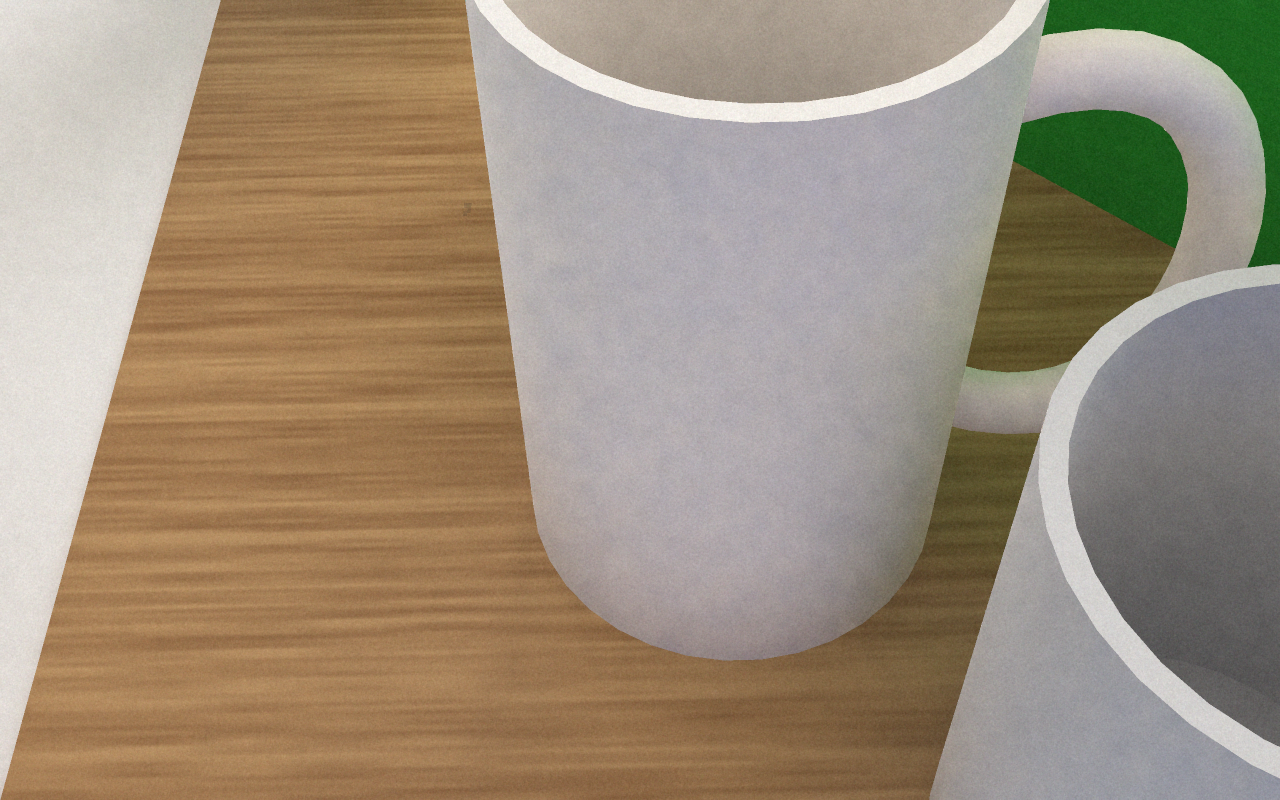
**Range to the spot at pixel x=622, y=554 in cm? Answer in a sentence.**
The z-distance from the camera to the spot at pixel x=622, y=554 is 22.5 cm.

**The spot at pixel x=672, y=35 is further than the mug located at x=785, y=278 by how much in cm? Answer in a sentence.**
The spot at pixel x=672, y=35 is more remote from the camera than the mug located at x=785, y=278 by 5.3 cm.

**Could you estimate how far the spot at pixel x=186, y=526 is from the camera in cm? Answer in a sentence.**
The range from the camera to the spot at pixel x=186, y=526 is 25.9 cm.

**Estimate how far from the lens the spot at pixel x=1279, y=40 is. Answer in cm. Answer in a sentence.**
The image puts the spot at pixel x=1279, y=40 at a depth of 25.3 cm.

